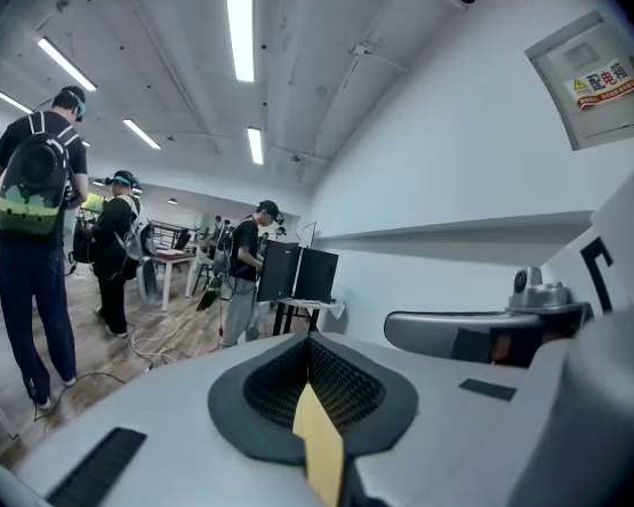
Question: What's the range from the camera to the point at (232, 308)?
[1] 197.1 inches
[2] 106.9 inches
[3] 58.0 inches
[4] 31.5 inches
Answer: 3

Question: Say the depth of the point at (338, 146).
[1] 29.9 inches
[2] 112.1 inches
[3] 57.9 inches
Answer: 2

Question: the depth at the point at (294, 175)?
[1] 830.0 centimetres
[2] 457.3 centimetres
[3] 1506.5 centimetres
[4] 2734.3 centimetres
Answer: 2

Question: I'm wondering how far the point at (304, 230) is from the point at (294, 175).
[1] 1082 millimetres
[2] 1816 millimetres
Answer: 2

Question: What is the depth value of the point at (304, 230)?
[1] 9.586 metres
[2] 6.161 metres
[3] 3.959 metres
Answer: 3

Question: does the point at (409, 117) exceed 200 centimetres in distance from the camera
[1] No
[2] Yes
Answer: 1

